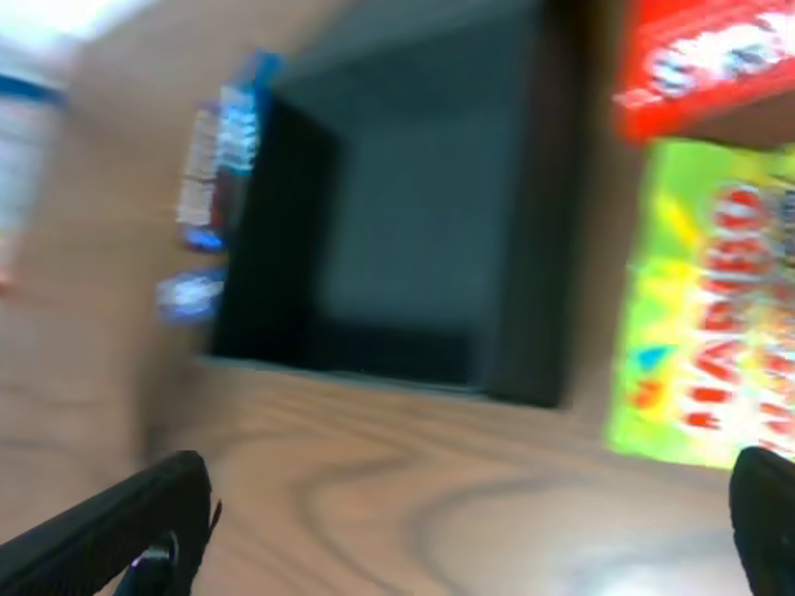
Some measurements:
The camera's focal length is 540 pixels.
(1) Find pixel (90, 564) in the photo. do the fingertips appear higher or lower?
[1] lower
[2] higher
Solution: 2
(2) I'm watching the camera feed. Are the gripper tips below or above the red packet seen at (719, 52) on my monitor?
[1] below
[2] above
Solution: 1
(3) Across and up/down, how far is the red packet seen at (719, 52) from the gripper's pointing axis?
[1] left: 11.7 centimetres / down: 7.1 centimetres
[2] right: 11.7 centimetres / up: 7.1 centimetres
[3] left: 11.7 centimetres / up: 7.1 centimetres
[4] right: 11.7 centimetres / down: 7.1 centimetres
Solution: 2
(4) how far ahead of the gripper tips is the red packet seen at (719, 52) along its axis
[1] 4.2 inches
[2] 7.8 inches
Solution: 2
